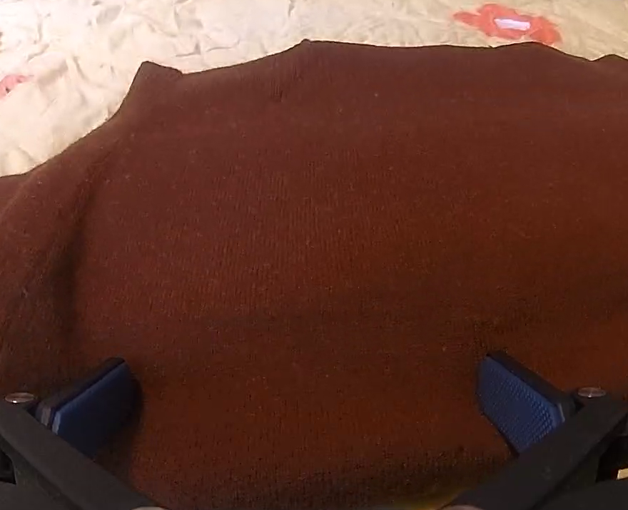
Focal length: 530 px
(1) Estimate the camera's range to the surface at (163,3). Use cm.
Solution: 46.3
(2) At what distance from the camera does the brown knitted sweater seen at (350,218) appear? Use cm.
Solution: 17.6
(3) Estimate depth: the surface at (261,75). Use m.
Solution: 0.288
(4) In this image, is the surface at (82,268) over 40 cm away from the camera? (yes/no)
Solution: no
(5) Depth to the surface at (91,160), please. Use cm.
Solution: 20.1
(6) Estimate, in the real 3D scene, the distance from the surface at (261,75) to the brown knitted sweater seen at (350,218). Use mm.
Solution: 149
